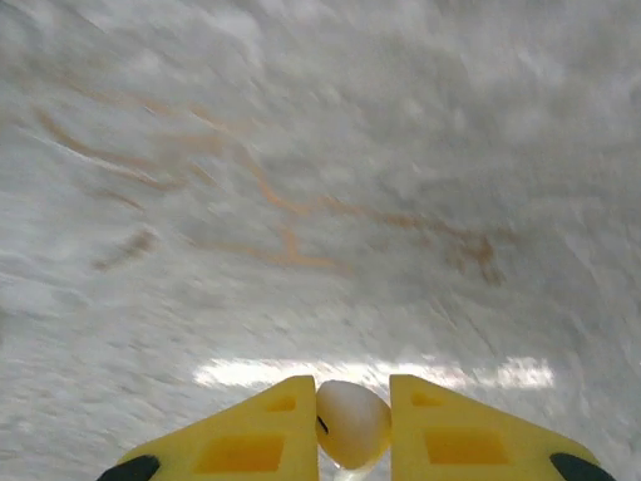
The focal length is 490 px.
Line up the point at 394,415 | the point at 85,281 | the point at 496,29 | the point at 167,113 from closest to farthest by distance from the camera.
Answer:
the point at 394,415 → the point at 496,29 → the point at 167,113 → the point at 85,281

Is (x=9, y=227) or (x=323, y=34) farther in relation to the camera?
(x=9, y=227)

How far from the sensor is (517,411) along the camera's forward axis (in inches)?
4.98

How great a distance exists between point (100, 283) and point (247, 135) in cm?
6.8

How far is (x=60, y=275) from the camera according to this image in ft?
0.52

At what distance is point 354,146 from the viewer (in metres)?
0.12

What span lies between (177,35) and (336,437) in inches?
4.26

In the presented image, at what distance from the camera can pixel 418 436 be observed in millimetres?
70

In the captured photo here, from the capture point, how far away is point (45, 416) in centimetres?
17.4

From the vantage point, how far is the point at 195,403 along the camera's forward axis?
15.5cm

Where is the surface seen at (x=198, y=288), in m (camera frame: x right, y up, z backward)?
(-0.035, -0.014, -0.146)

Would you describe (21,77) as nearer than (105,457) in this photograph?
Yes

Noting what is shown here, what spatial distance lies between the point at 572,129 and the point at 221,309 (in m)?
0.10

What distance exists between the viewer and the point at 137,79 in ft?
0.45

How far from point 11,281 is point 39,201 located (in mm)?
31

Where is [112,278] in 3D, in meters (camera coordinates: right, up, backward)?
(-0.064, -0.011, -0.154)

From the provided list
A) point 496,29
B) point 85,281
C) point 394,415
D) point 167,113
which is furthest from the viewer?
point 85,281

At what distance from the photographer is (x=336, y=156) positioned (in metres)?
0.13

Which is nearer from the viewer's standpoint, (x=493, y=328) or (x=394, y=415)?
(x=394, y=415)

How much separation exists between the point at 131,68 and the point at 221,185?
4.2cm

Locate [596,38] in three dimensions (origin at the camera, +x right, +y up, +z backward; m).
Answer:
(0.062, 0.045, -0.103)

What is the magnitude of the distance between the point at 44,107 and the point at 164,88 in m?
0.04

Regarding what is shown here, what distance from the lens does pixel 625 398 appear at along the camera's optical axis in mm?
118
